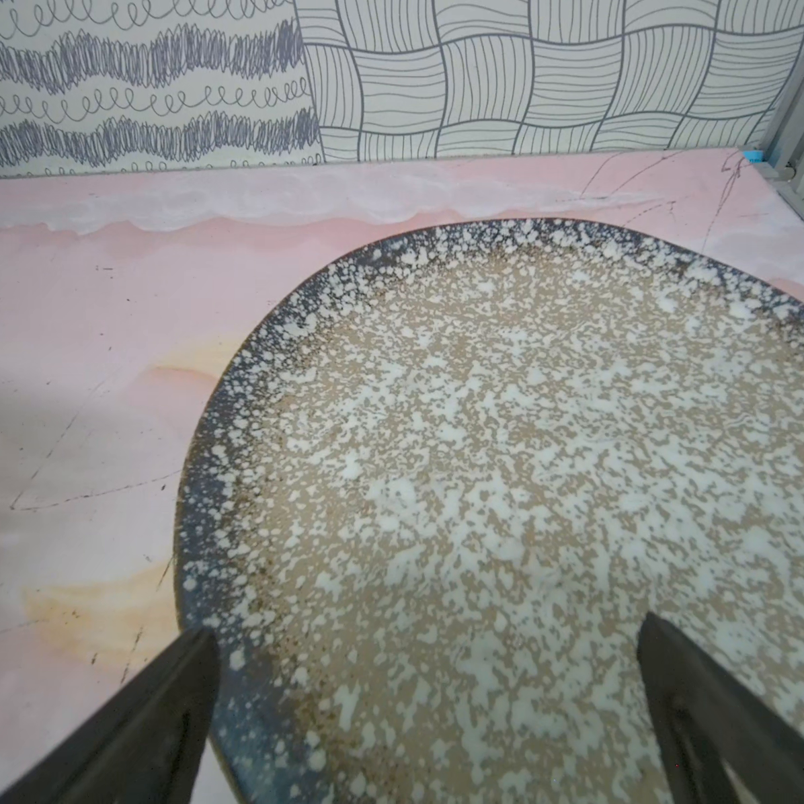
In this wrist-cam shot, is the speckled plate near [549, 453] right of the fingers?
Yes
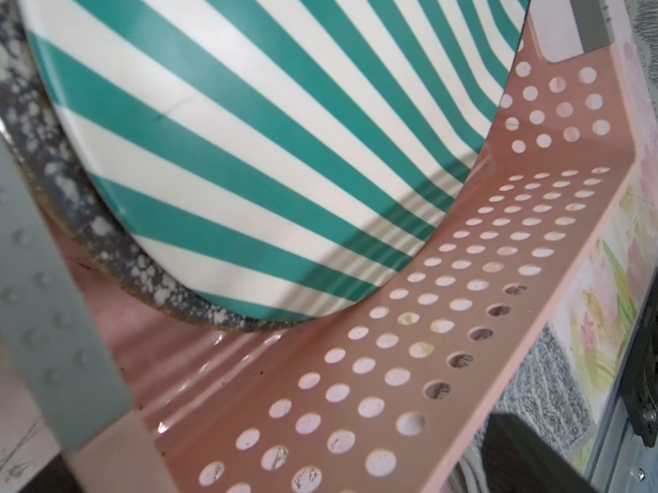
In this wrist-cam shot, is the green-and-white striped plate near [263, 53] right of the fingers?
No
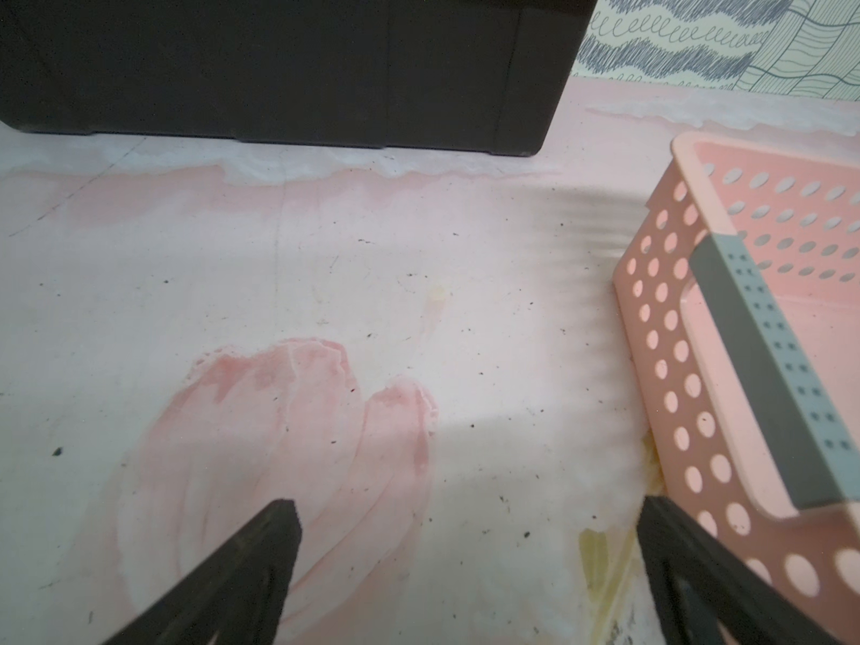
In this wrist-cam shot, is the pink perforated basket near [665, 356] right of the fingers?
Yes
